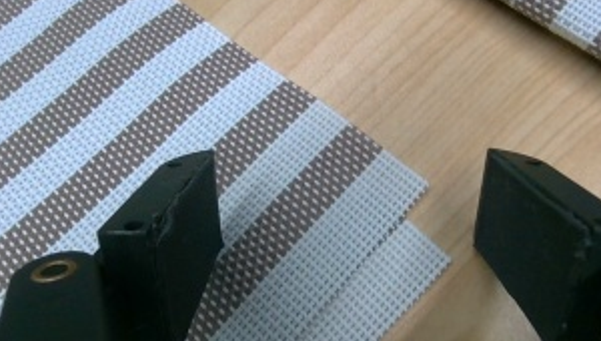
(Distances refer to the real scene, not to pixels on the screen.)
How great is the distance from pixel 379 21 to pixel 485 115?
42mm

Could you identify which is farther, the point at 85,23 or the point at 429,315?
the point at 85,23

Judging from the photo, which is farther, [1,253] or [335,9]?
[335,9]

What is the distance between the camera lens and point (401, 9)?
0.13m

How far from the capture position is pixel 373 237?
0.341 feet

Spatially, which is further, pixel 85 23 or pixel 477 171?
pixel 85 23

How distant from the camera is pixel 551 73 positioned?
12.0cm

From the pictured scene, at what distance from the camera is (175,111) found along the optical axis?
0.12 m

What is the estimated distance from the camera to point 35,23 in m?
0.14

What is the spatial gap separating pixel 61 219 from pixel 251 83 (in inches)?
2.38

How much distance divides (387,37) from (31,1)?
0.11 m

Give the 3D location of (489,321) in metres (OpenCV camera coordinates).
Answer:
(0.043, 0.034, 0.094)

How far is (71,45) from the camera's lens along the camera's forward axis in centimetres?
13.2

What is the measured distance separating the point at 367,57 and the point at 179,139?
0.06 m

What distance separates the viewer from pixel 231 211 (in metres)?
0.11

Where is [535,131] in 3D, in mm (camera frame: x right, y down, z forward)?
(63, -10, 113)

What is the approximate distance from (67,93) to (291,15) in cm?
6.8

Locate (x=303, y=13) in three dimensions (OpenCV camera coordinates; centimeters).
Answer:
(0.1, -4.7, 13.3)

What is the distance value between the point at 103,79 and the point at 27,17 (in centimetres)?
3.5

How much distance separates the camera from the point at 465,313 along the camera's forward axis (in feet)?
0.31

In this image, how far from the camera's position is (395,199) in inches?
4.23
